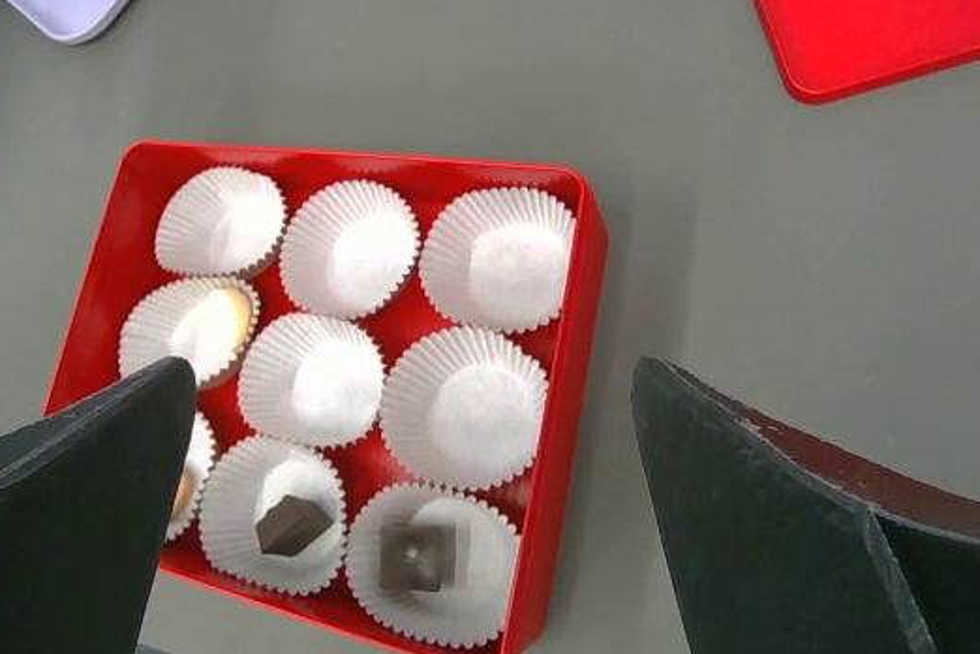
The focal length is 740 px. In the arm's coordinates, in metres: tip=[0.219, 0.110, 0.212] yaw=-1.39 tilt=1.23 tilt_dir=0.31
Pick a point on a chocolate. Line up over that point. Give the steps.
Chocolate: pixel (293, 521)
Spot straight below the gripper: (549, 448)
Error right in the image: about -0.123 m
Error up in the image: about -0.027 m
Image right, in the arm's axes = (cos(yaw), sin(yaw)) = (cos(-1.39), sin(-1.39)) = (0.180, -0.984)
Image up, in the arm's axes = (-sin(yaw), cos(yaw)) = (0.984, 0.180)
Move = error right * image right + error up * image up = -0.123 * (0.180, -0.984) + (-0.027) * (0.984, 0.180) = (-0.049, 0.116) m
Goal = tip + move = (0.219, 0.110) + (-0.049, 0.116) = (0.170, 0.226) m
Length of the move = sqrt((-0.049)^2 + 0.116^2) = 0.126 m
Lined up before moving (within 0.02 m)? 0.126 >= 0.02, so no
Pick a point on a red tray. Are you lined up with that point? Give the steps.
Red tray: pixel (122, 271)
Spot straight below the gripper: (549, 448)
Error right in the image: about -0.226 m
Error up in the image: about 0.098 m
Image right, in the arm's axes = (cos(yaw), sin(yaw)) = (cos(-1.39), sin(-1.39)) = (0.180, -0.984)
Image up, in the arm's axes = (-sin(yaw), cos(yaw)) = (0.984, 0.180)
Move = error right * image right + error up * image up = -0.226 * (0.180, -0.984) + 0.098 * (0.984, 0.180) = (0.056, 0.240) m
Goal = tip + move = (0.219, 0.110) + (0.056, 0.240) = (0.275, 0.350) m
Length of the move = sqrt(0.056^2 + 0.240^2) = 0.246 m
Lined up (within 0.02 m)? 0.246 >= 0.02, so no
